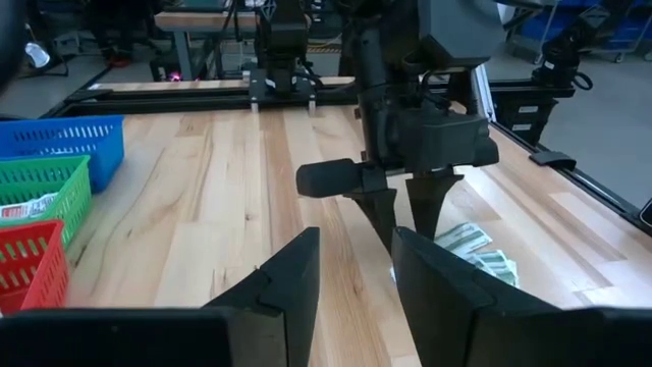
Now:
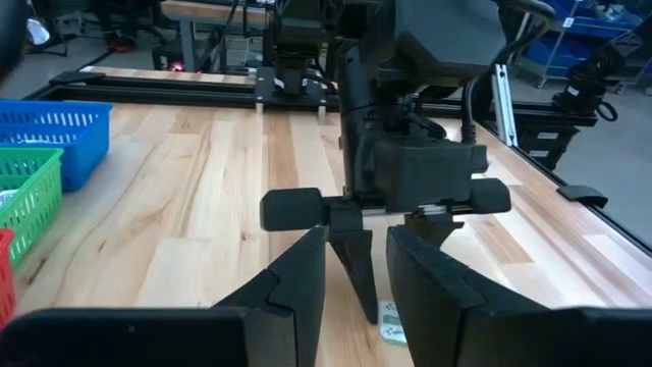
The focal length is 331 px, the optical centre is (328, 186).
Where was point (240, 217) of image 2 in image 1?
[244, 202]
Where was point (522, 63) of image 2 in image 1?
[517, 41]
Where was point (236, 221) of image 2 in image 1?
[241, 206]
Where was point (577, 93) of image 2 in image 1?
[552, 66]
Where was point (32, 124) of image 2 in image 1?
[57, 139]
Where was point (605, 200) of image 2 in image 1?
[574, 162]
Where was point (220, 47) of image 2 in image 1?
[215, 53]
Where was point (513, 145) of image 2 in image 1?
[492, 121]
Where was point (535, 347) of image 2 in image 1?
on the gripper
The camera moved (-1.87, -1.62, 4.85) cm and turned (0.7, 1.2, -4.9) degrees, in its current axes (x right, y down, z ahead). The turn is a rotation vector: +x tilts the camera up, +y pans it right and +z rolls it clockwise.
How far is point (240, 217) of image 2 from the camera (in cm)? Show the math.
In image 1: (244, 202)
Lens distortion: small
Without the rotation = (244, 202) rotated by (-0.7, -1.2, 4.9) degrees = (235, 199)
Parallax in y = 199 − 217 = -18 px
Pixels from centre = 199 − 186 = 13 px
Depth = (focal length × move down − pixels from centre × move ahead) ÷ parallax = (331 × (-1.62) − 13 × 4.85) ÷ (-18) = (-536.22 − 63.05) ÷ (-18) = -599.27 ÷ (-18) = 33.3 cm
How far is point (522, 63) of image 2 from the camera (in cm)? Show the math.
In image 1: (517, 41)
Lens distortion: small
Without the rotation = (517, 41) rotated by (-0.7, -1.2, 4.9) degrees = (518, 64)
Parallax in x = 518 − 522 = -4 px, too small to triangulate
Depth by eye ≈ 389.0 cm
